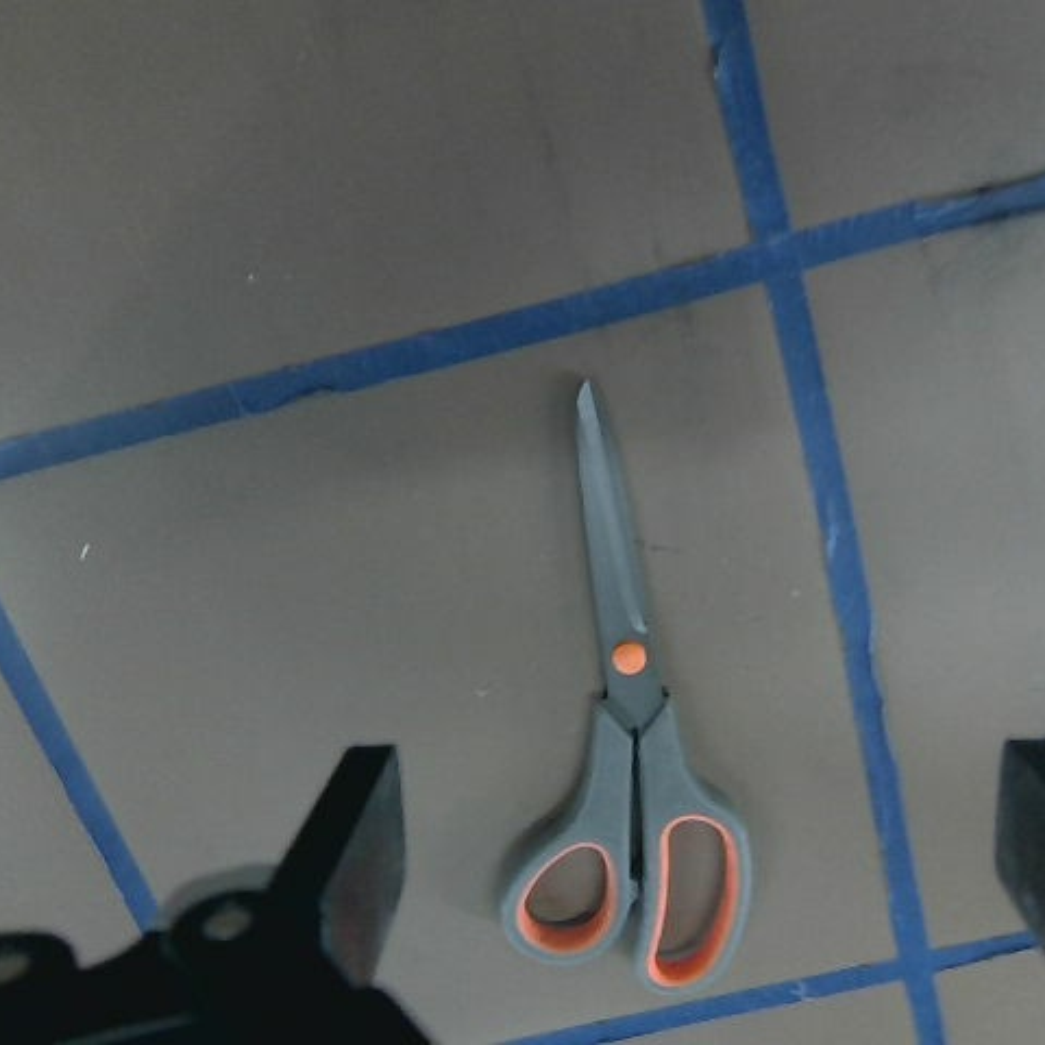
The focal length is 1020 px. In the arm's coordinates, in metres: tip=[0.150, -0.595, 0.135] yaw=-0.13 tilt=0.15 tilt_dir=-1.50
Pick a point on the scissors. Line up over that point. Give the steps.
Scissors: at (641, 793)
Where the gripper would land: (663, 498)
Gap right in the image ≈ -0.008 m
Gap up in the image ≈ -0.091 m
Image right, in the arm's axes = (cos(yaw), sin(yaw)) = (cos(-0.13), sin(-0.13)) = (0.992, -0.130)
Image up, in the arm's axes = (-sin(yaw), cos(yaw)) = (0.130, 0.992)
Move = gap right × image right + gap up × image up = -0.008 × (0.992, -0.130) + (-0.091) × (0.130, 0.992) = (-0.020, -0.089) m
Goal = tip + move = (0.150, -0.595) + (-0.020, -0.089) = (0.130, -0.684) m
Distance to move = √((-0.020)² + (-0.089)²) = 0.091 m
Lined up before the move (within 0.02 m)? 0.091 ≥ 0.02, so no
